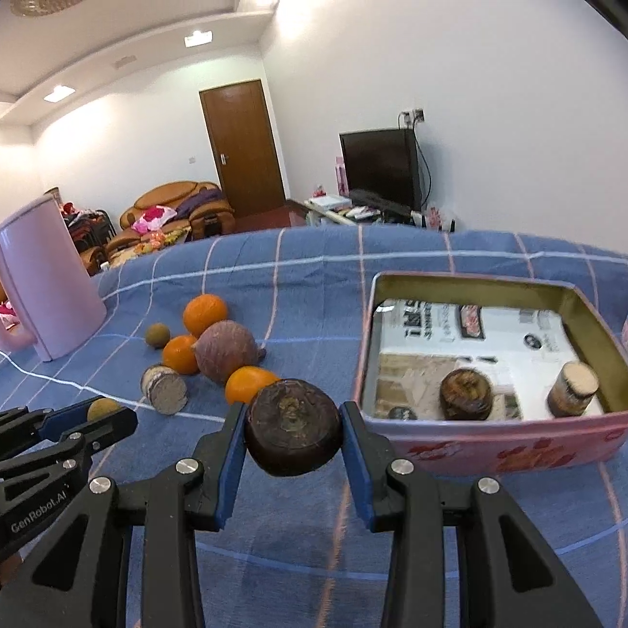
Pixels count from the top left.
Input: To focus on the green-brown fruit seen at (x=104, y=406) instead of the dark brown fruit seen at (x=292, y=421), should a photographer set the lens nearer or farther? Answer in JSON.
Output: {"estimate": "farther"}
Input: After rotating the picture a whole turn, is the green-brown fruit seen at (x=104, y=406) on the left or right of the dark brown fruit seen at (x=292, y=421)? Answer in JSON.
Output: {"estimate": "left"}
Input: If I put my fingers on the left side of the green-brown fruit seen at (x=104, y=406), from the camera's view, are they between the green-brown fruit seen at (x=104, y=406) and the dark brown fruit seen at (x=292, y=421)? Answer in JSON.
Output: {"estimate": "no"}
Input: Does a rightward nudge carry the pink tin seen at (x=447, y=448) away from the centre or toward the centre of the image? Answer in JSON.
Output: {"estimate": "away from the centre"}
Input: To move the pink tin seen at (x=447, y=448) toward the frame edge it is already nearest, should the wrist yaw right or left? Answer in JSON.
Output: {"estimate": "left"}
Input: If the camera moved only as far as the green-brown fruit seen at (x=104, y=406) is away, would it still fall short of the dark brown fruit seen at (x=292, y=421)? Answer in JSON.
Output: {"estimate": "no"}
